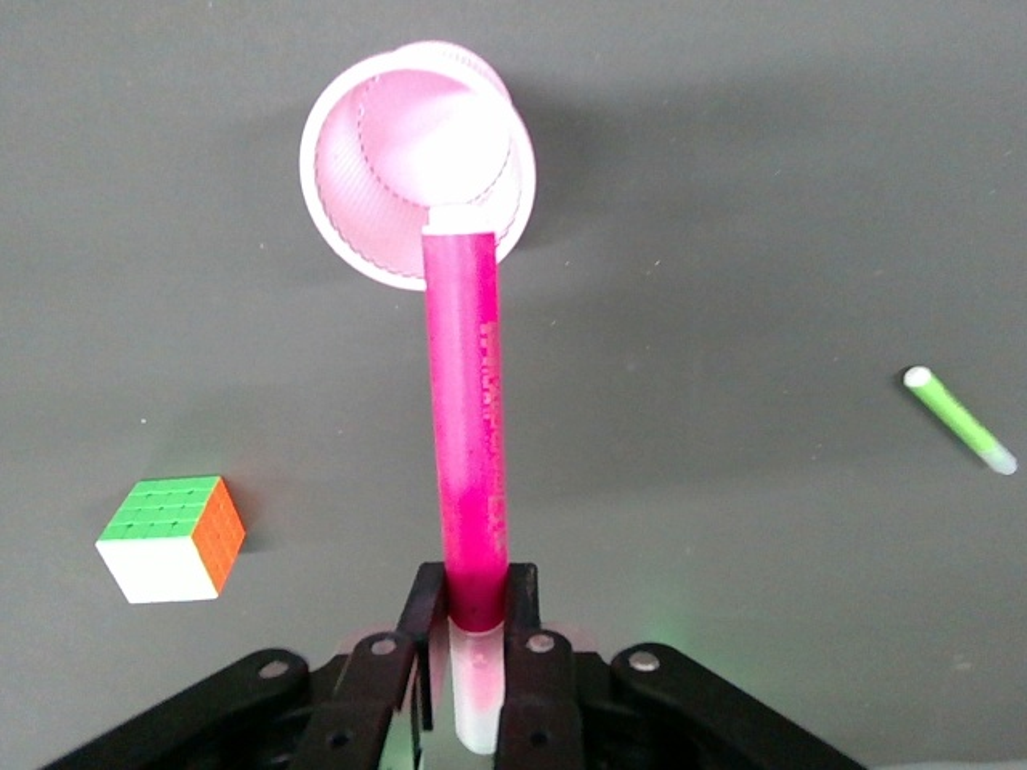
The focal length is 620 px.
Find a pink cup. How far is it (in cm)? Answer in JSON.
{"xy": [414, 132], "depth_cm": 31.7}
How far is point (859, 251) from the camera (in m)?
0.366
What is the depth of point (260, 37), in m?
0.293
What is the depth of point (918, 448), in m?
0.454
